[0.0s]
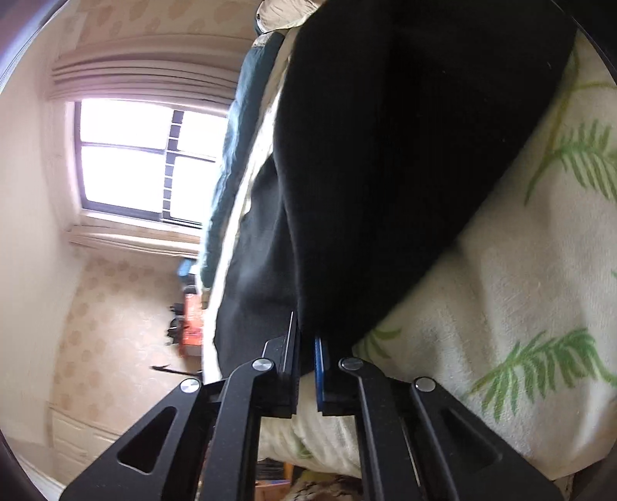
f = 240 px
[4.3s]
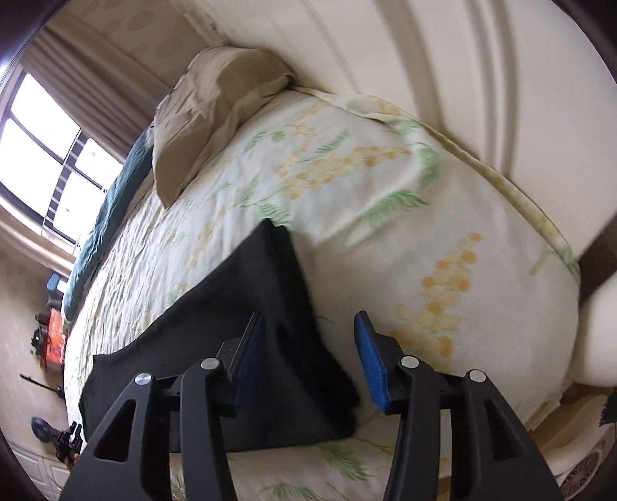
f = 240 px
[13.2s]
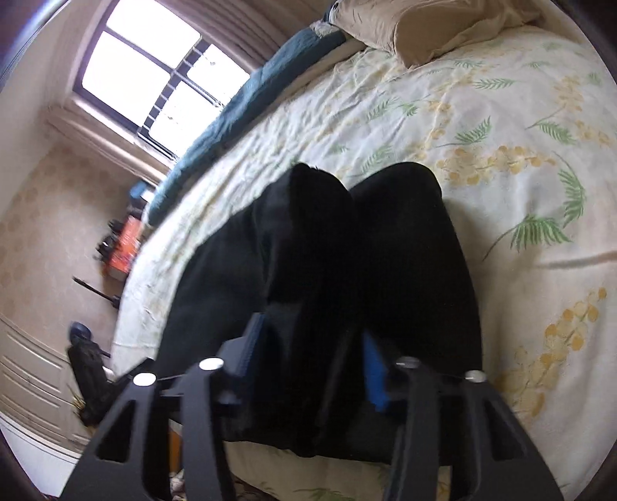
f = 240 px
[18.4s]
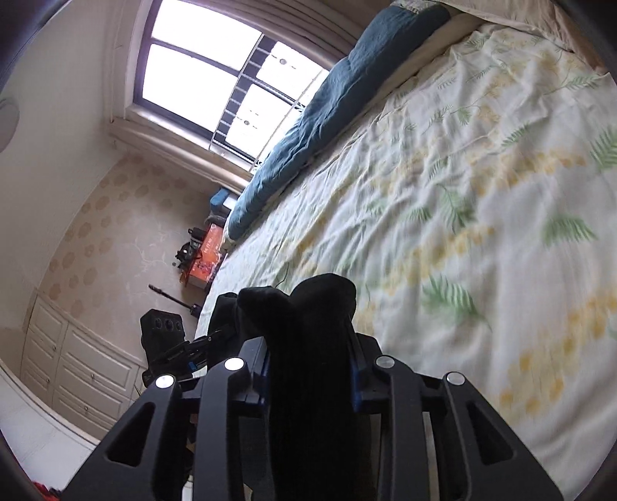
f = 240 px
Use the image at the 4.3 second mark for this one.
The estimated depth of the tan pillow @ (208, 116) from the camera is 0.4 meters.
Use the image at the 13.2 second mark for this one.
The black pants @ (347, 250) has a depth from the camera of 0.1 meters.
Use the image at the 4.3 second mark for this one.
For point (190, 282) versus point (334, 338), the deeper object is point (190, 282).
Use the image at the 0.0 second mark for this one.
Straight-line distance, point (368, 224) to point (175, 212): 2.4 meters.
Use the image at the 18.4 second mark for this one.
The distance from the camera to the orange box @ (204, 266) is 1.9 meters.
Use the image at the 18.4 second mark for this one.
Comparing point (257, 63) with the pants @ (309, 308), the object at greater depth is point (257, 63).
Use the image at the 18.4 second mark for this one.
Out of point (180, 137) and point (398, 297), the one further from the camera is point (180, 137).
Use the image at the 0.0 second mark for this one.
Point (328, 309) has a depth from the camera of 0.1 meters.
